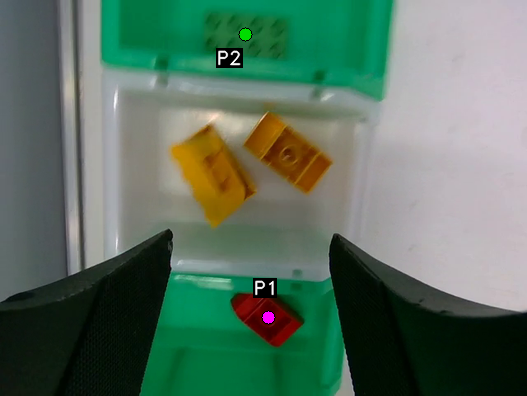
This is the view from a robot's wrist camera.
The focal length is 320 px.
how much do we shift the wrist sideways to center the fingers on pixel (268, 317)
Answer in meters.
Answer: 0.010 m right.
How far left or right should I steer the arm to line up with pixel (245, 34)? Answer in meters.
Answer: 0.009 m left.
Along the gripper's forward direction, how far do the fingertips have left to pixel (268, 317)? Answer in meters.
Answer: 0.016 m.
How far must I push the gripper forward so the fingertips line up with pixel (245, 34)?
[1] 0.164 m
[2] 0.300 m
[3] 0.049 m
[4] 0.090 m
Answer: 1
